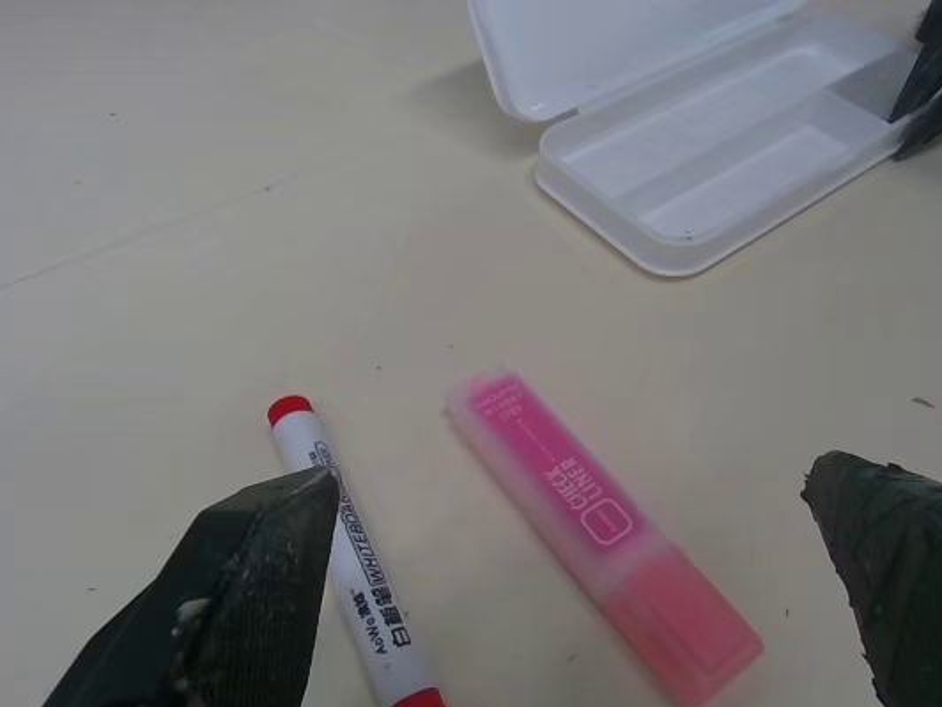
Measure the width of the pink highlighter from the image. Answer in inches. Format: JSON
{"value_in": 0.9}
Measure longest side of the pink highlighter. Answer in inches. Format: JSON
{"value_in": 4.3}
